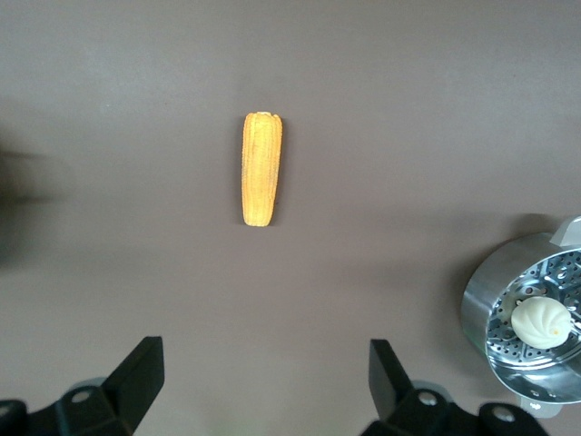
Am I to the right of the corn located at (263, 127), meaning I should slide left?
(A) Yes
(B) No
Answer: (A)
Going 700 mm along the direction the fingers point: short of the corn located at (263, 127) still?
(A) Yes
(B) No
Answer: (B)
